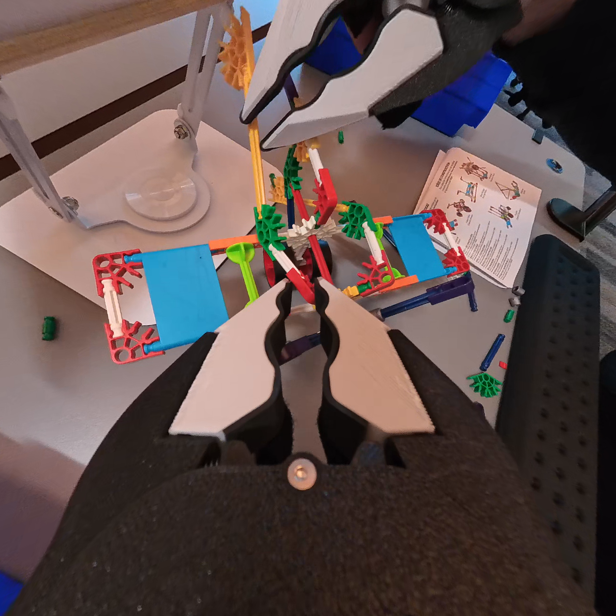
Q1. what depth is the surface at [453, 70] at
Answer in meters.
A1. 0.127 m

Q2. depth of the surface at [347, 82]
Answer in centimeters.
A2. 13.2 cm

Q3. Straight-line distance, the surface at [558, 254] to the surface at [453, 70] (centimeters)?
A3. 33.9 cm

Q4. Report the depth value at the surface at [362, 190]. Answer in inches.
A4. 12.9 in

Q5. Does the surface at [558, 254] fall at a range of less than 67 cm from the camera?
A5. yep

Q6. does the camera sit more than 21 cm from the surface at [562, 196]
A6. yep

